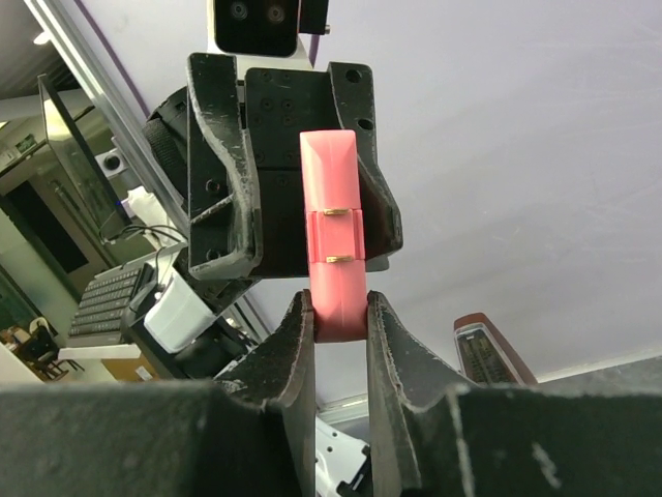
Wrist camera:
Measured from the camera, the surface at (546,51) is 52.3 centimetres away.
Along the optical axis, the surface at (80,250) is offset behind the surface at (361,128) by 475.7 centimetres.
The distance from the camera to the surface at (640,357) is 58.9 centimetres.
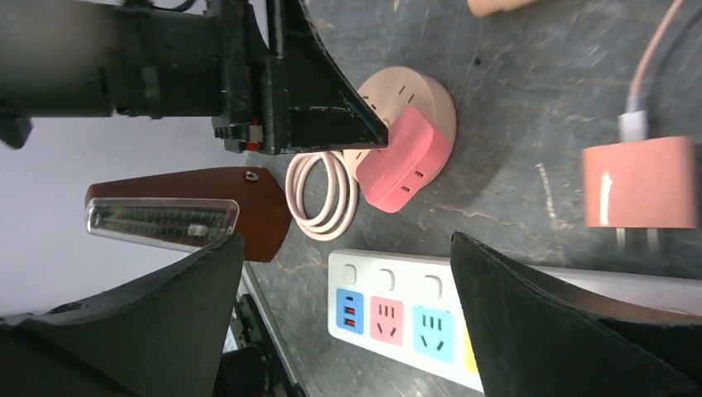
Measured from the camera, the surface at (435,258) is 25.7 centimetres away.
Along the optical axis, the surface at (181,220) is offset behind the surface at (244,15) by 20.3 centimetres.
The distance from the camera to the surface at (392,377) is 30.7 centimetres.
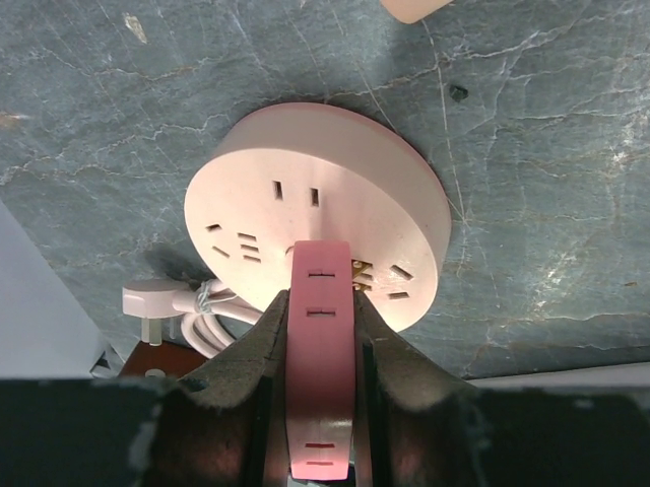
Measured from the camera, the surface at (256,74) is 15.0 centimetres away.
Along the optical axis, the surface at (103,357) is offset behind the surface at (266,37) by 35.6 centimetres.
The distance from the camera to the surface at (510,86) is 12.5 centimetres.
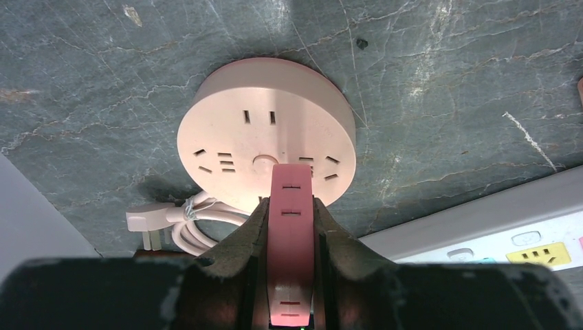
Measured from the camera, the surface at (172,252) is 31.9 centimetres away.
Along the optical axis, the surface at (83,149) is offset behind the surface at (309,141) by 6.6 centimetres.
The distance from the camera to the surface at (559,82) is 14.7 centimetres.
